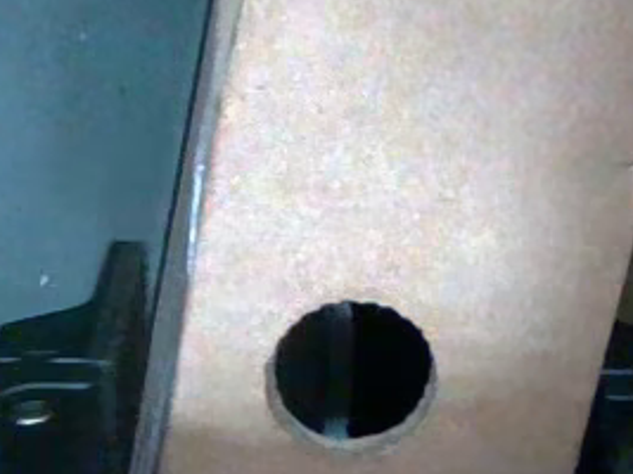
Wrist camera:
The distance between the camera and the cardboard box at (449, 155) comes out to 11.5 centimetres.
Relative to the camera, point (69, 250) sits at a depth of 27.3 centimetres.
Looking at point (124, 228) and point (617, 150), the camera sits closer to point (617, 150).
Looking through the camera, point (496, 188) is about 11.6 centimetres away.
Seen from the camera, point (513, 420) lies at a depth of 12.0 centimetres.
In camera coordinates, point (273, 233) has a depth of 11.6 centimetres.
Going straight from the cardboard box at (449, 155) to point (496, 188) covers 0.7 centimetres.
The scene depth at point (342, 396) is 12.7 centimetres.
